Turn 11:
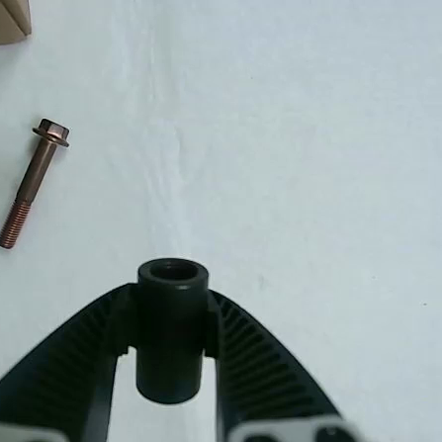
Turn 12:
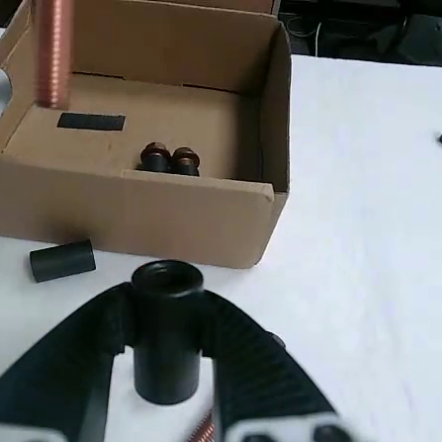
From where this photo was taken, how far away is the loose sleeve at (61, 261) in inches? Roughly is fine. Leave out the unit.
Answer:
10
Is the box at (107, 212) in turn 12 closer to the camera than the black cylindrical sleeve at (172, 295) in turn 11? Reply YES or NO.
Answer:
NO
